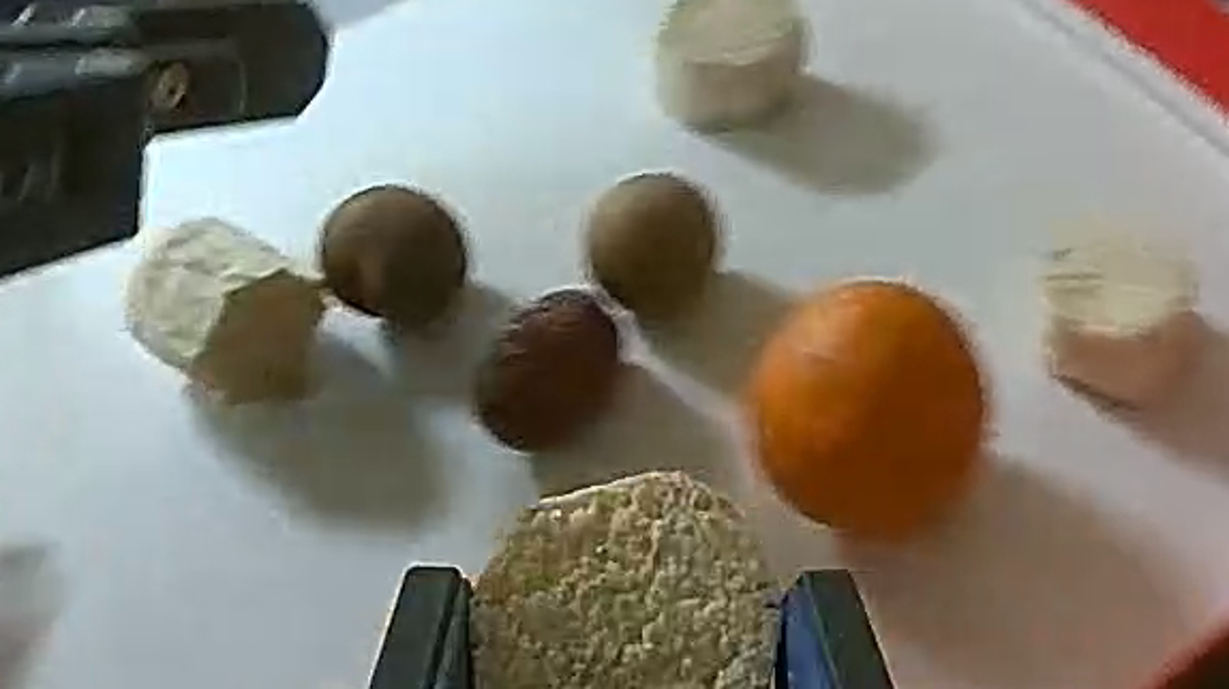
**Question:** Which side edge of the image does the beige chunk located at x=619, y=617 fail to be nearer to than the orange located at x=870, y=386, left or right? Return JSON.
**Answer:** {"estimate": "right"}

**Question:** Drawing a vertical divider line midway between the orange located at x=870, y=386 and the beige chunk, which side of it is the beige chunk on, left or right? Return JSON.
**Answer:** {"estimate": "left"}

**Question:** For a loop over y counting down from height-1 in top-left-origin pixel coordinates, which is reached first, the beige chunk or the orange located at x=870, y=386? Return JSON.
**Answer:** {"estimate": "the beige chunk"}

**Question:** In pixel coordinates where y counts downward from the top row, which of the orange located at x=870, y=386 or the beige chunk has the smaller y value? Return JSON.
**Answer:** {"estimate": "the orange"}

